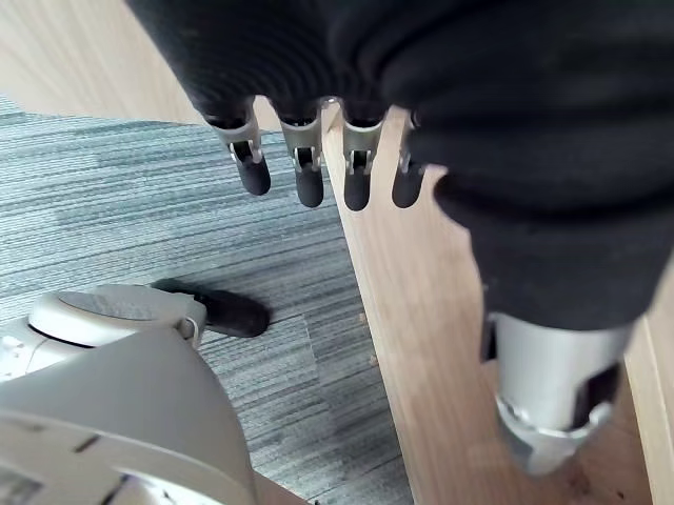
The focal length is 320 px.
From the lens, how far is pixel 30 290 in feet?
1.552

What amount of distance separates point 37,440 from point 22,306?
21.97 inches

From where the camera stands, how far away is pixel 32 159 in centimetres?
48.1

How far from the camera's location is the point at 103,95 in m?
0.408

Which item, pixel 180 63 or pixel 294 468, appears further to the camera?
pixel 294 468

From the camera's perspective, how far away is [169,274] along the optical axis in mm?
530

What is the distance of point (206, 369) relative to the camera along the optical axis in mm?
150

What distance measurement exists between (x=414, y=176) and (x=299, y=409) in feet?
1.789

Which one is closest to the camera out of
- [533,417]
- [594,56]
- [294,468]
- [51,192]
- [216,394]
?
[594,56]

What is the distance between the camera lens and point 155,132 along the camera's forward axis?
534 mm

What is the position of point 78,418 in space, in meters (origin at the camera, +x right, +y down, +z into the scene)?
(-0.078, 0.046, 0.093)

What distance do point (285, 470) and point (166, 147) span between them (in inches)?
23.30

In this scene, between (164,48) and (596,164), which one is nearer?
(596,164)

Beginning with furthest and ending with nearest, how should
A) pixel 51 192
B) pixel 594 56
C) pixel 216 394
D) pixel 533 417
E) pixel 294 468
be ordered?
pixel 294 468 > pixel 51 192 > pixel 216 394 > pixel 533 417 > pixel 594 56

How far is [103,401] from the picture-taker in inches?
4.02

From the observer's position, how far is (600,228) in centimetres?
3.8

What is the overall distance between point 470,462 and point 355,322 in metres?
0.330

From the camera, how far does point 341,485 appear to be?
585 millimetres

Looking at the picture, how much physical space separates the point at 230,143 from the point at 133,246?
0.491 meters

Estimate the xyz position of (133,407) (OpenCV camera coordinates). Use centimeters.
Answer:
(-7.0, 4.8, 10.4)

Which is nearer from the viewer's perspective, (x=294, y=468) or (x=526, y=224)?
(x=526, y=224)

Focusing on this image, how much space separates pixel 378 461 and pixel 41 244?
2.211ft

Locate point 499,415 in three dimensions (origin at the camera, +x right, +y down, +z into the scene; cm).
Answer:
(3.1, 3.1, 6.5)
